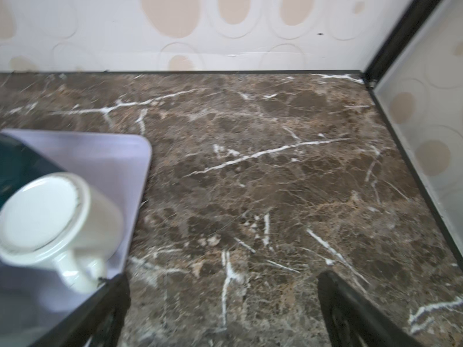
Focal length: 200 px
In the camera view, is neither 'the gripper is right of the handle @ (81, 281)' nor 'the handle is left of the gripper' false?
yes
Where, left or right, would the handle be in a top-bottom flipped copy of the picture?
left
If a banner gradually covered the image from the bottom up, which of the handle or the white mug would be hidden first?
the handle
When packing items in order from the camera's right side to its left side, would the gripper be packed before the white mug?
yes
